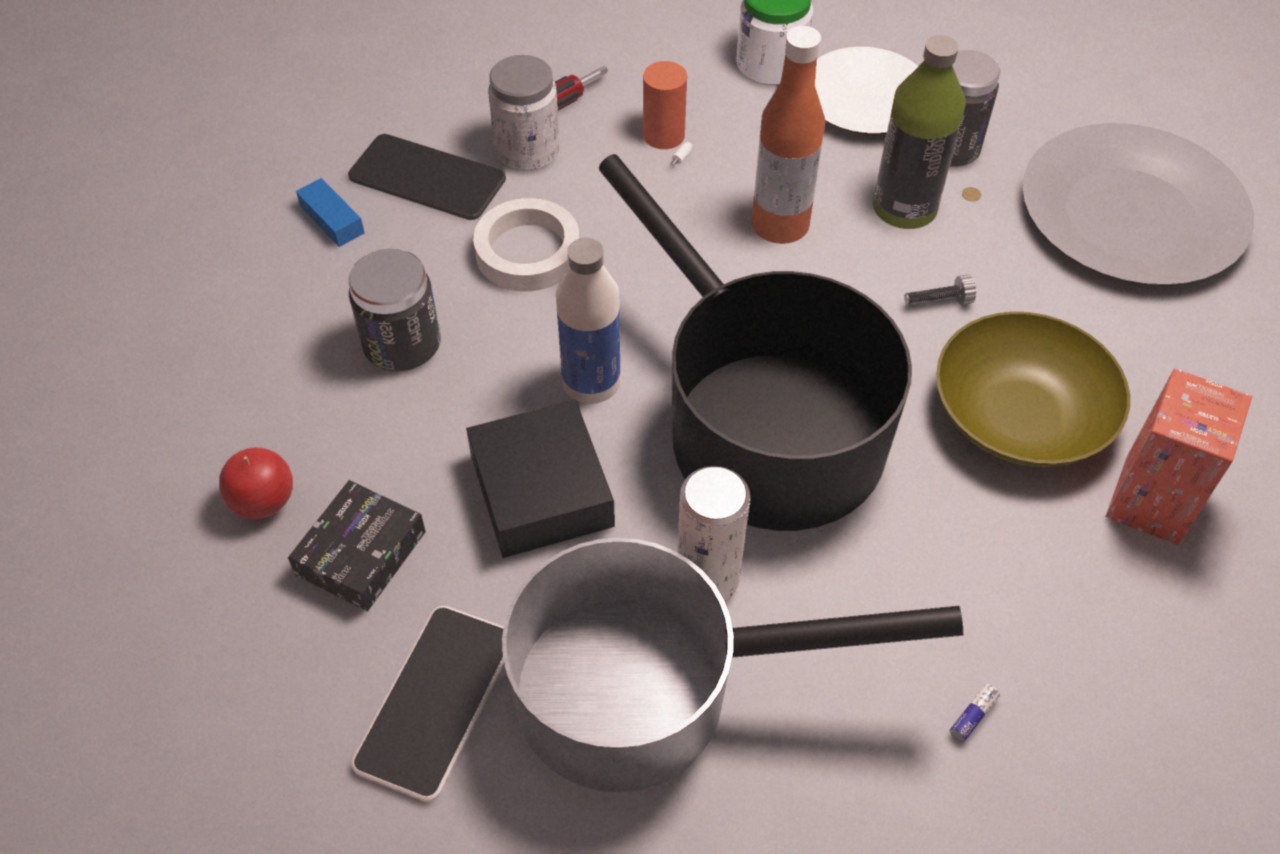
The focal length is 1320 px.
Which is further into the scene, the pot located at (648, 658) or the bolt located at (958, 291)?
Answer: The bolt
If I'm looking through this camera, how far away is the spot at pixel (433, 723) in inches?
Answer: About 40.3 inches
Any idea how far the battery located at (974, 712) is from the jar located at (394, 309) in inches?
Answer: About 23.4 inches
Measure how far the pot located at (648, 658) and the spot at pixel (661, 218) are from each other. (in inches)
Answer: About 15.3 inches
